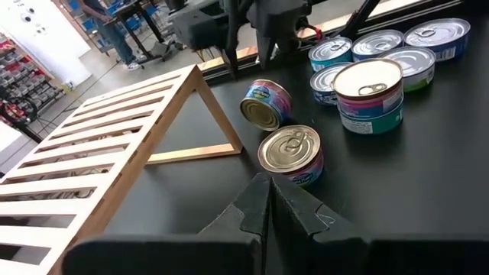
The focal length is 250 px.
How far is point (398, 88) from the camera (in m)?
0.307
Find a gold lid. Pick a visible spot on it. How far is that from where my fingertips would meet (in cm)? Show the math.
Where the fingertips would meet: at (269, 183), depth ≈ 11.0 cm
Gold lid: at (289, 147), depth ≈ 33.9 cm
Forward = object depth − fingertip depth = 33.9 − 11.0 = 22.9 cm
Right of the fingertips ≈ 4.8 cm
Down from the fingertips ≈ -0.8 cm
Total distance = √(forward² + right² + down²) = √(22.9² + 4.8² + (-0.8)²) = 23.4 cm
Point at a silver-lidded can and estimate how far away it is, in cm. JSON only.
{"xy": [383, 40], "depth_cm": 44.8}
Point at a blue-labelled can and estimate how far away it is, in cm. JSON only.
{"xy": [440, 34], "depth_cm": 39.4}
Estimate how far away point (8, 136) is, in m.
3.322
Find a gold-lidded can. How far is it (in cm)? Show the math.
Pixel: (265, 105)
Edge pixels: (247, 93), (287, 117)
Size in pixels = √((287 − 247)² + (117 − 93)²) = 47 px
True size ≈ 7.7 cm
Distance from the camera = focal length × true size ÷ size in pixels = 250 × 7.7 ÷ 47 = 41.0 cm
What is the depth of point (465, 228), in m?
0.229
